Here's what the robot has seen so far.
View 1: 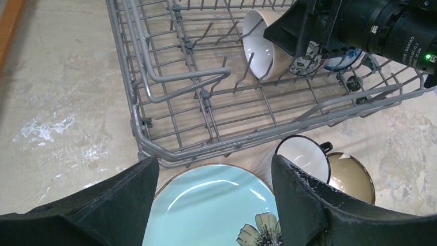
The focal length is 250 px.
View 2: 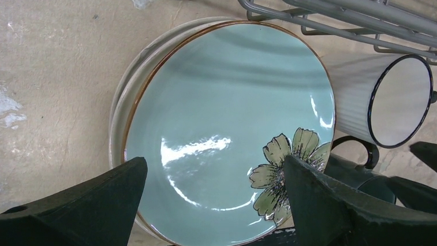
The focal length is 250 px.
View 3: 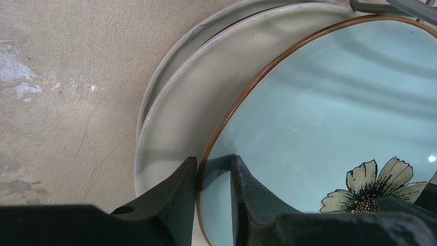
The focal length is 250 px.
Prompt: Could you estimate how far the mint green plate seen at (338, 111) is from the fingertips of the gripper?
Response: 8.5 cm

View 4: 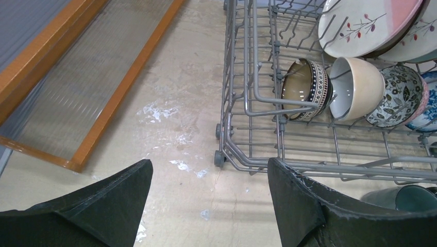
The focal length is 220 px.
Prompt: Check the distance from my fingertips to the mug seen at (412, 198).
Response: 40.1 cm

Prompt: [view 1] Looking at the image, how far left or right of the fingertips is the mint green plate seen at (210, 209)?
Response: Left by 1.5 cm

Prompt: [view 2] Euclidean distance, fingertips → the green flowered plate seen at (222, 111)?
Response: 6.6 cm

